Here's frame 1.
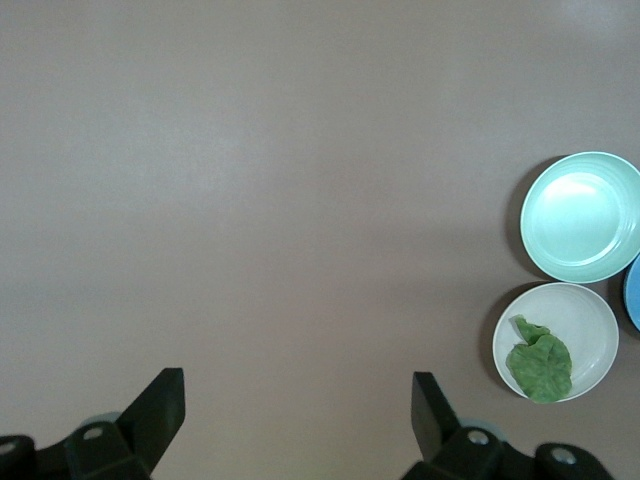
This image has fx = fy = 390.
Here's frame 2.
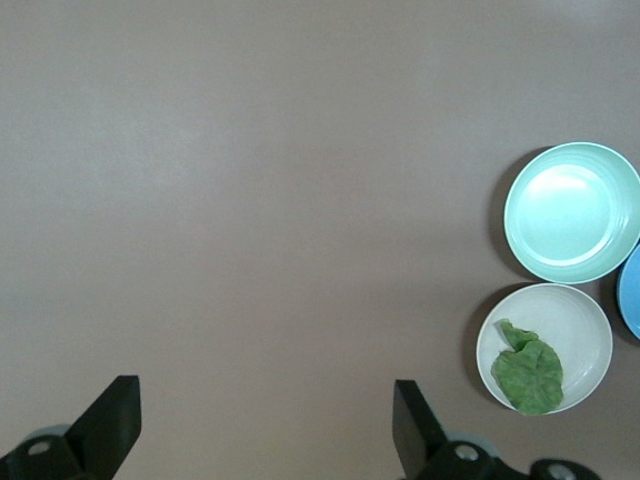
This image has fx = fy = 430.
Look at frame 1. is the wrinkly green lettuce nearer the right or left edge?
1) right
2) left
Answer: 1
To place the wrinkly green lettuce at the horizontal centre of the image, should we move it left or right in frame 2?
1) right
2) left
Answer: 2
